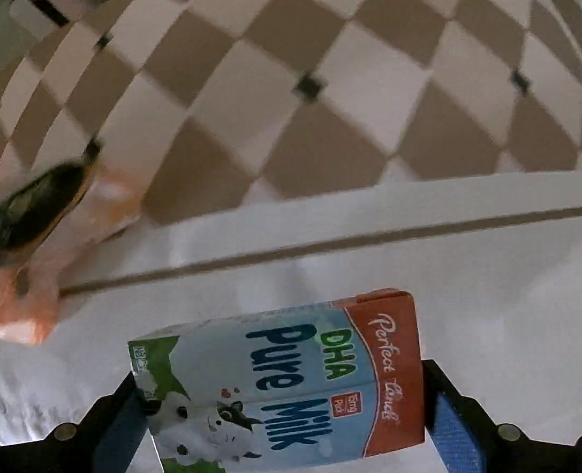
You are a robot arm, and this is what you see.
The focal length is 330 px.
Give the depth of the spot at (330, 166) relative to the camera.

7.3 inches

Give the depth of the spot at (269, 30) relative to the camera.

7.9 inches

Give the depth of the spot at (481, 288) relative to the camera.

6.6 inches

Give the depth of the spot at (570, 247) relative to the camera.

6.4 inches

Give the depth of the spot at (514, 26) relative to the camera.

7.2 inches

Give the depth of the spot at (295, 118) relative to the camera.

7.6 inches

